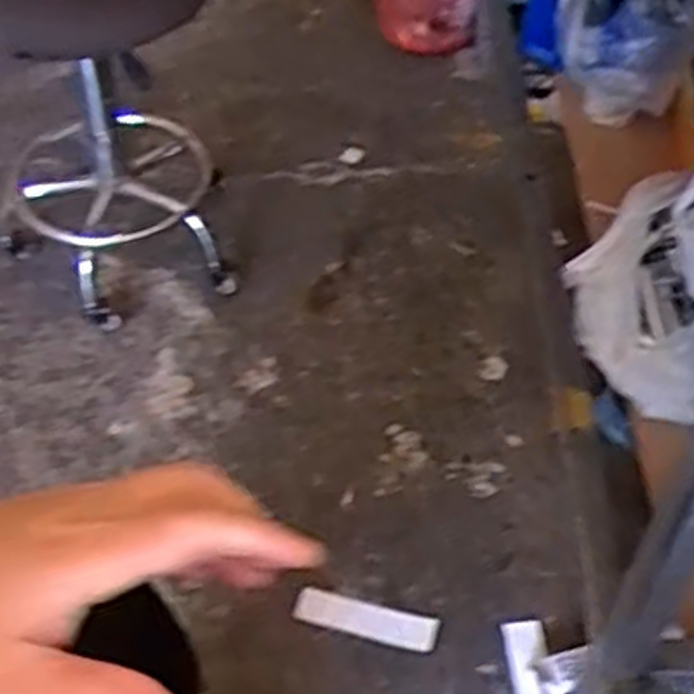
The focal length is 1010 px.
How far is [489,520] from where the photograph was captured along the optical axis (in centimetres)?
126.3

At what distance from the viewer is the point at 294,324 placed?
142.9cm

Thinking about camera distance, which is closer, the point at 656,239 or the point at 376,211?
the point at 656,239

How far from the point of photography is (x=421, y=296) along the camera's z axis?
1469 millimetres

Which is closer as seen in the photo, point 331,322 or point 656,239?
point 656,239

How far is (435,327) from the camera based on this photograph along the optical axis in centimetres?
143.7

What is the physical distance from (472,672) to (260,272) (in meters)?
0.635

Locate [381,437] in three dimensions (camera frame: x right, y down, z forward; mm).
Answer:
(46, 118, 1336)

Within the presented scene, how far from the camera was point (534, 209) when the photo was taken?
57.71 inches

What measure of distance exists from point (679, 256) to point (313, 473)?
1.720ft

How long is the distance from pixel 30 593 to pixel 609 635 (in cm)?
77.4

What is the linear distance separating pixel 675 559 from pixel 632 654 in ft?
0.710

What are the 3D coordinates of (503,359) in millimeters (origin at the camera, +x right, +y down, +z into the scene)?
(217, 17, 1398)

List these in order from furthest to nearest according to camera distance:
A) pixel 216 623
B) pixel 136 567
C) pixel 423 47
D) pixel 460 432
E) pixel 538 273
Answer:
pixel 423 47 → pixel 538 273 → pixel 460 432 → pixel 216 623 → pixel 136 567

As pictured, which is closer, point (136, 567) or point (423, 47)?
point (136, 567)

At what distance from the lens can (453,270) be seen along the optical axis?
4.874ft

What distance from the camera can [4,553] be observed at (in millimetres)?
310

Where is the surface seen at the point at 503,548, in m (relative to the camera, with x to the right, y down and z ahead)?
(0.190, 0.244, 1.240)

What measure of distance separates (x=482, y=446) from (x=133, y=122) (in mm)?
678

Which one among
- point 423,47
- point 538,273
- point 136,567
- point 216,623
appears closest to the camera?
point 136,567

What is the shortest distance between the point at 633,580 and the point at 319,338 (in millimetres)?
679

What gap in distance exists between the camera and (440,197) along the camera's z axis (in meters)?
1.587

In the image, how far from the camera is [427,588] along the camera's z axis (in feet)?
3.965
